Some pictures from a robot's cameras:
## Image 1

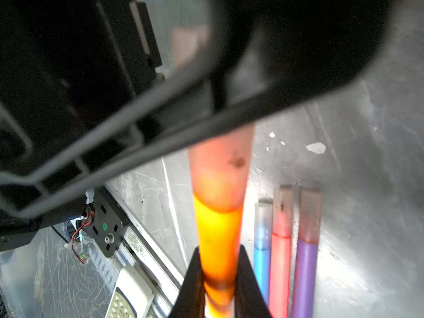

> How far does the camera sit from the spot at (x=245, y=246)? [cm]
17.7 cm, roughly.
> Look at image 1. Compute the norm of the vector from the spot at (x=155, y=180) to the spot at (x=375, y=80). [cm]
Close to 23.1 cm.
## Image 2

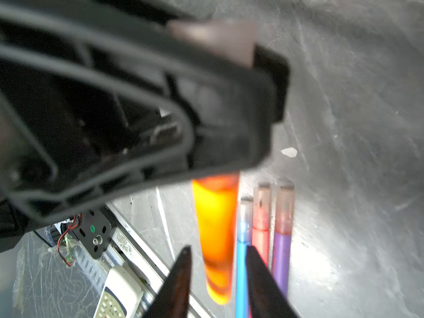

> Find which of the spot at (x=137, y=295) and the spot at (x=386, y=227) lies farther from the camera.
It's the spot at (x=137, y=295).
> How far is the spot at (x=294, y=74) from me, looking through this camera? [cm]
15.6 cm, roughly.
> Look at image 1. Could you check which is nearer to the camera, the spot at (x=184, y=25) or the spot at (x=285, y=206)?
The spot at (x=285, y=206) is in front.
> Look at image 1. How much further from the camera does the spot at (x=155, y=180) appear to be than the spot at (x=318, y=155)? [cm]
Something like 9.1 cm.
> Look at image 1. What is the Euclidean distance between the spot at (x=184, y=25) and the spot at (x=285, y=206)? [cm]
20.3 cm
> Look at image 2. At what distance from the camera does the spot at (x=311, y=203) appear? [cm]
About 15.9 cm.
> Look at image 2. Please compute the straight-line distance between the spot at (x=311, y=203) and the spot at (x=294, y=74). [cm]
About 11.1 cm.
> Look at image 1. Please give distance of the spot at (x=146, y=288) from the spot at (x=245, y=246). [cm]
Around 14.3 cm.
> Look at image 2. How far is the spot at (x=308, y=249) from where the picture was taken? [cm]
Roughly 16.2 cm from the viewpoint.
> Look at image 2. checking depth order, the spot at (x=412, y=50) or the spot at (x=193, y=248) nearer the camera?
Closer: the spot at (x=412, y=50)
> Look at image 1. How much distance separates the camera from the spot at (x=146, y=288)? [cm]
The depth is 22.7 cm.
